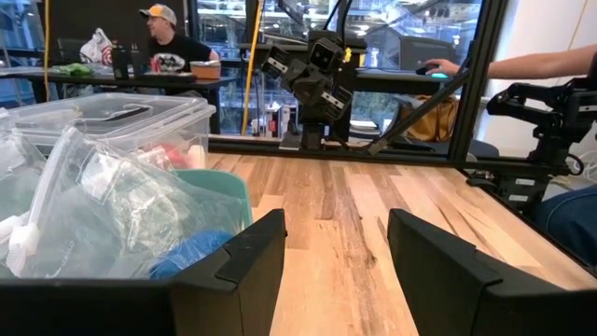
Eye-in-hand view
Comparing pixel (229, 269) and pixel (20, 161), the more distant object is pixel (20, 161).
Seen from the camera, pixel (285, 308) lies at a depth of 11.1 inches.
In this image, the depth of pixel (289, 319) is roughly 10.7 inches.
In this image, the depth of pixel (401, 130) is roughly 29.5 inches.
In the real scene, pixel (401, 130) and pixel (392, 133) are separated by 1.0 inches, point to point.
A straight line from pixel (289, 319) to pixel (290, 224) would be 6.4 inches long.
Seen from the camera, pixel (392, 133) lies at a depth of 29.3 inches.
Pixel (290, 224) appears at a camera distance of 16.6 inches.
